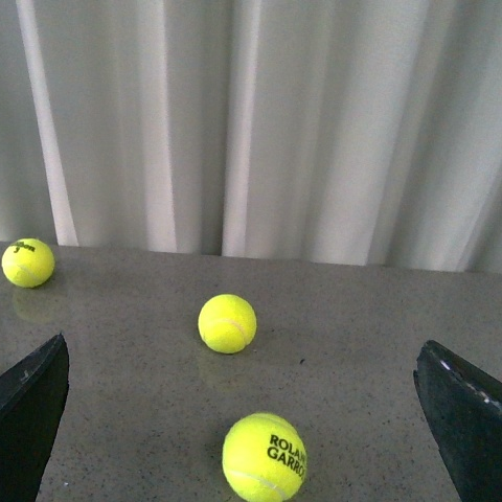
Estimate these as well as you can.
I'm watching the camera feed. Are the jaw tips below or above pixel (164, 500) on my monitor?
above

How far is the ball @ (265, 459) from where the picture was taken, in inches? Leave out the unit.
12.3

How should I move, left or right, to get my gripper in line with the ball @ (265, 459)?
right

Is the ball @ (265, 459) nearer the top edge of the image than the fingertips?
no

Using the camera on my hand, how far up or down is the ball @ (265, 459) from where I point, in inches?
8.7 down

